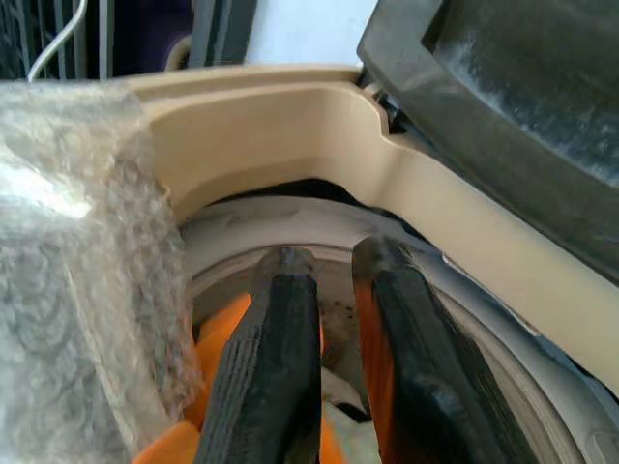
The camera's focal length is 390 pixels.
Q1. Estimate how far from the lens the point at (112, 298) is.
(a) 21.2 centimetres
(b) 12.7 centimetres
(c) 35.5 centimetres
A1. b

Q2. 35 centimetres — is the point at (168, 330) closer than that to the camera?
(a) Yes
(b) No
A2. a

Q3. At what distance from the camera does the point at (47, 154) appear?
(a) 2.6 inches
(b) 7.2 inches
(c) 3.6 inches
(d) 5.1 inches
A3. d

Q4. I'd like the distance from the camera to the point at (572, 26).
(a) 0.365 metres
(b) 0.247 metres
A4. b

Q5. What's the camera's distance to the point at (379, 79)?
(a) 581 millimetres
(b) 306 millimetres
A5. b

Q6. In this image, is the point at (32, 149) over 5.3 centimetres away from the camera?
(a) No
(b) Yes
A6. b

